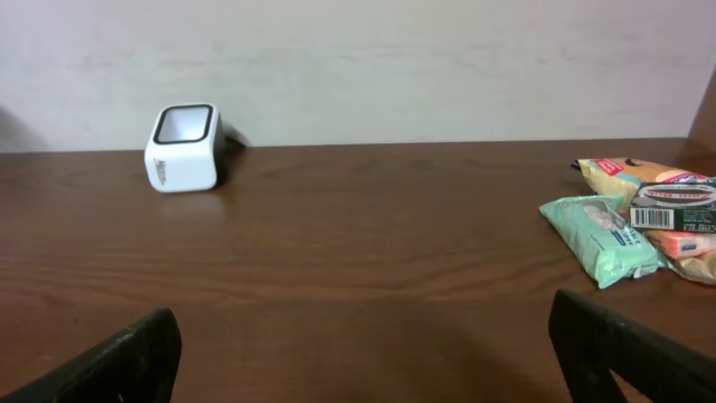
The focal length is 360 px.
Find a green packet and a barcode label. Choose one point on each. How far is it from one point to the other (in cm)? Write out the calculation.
Green packet: at (615, 252), depth: about 32.1 cm
Barcode label: at (647, 217), depth: about 32.7 cm
Offset in the image plane: about 4.5 cm
Depth offset = 32.7 - 32.1 = 0.6 cm
Distance = sqrt(offset in the image plane^2 + depth offset^2) = sqrt(4.5^2 + 0.6^2) = 4.5 cm
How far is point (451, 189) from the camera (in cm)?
47.9
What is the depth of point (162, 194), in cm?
48.8
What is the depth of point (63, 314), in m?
0.313
